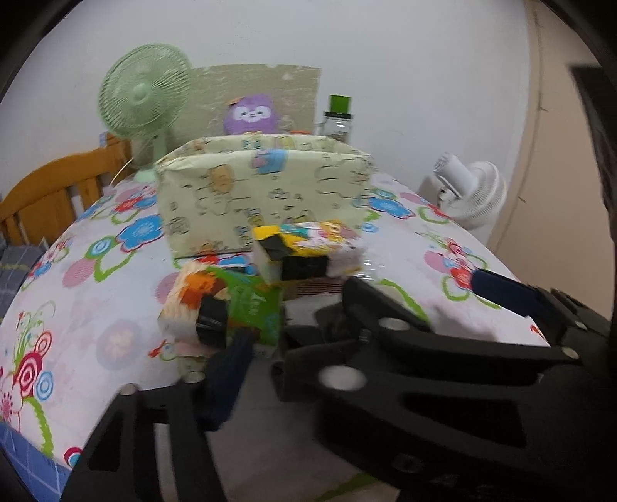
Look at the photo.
How far into the scene is the surface at x=373, y=231, counting from the camera? Answer in a sentence.

It's about 11.2 inches away.

In this image, which is closer: the surface at x=330, y=231 or the surface at x=232, y=298? Answer in a sentence.

Pretty sure it's the surface at x=232, y=298.

Depth to the surface at x=111, y=243, please. Tell me briefly.

Somewhere near 8.8 inches.

I'm wondering how far the surface at x=296, y=429 is from the surface at x=453, y=314. Tell me briefly.

Estimated: 6.3 inches.

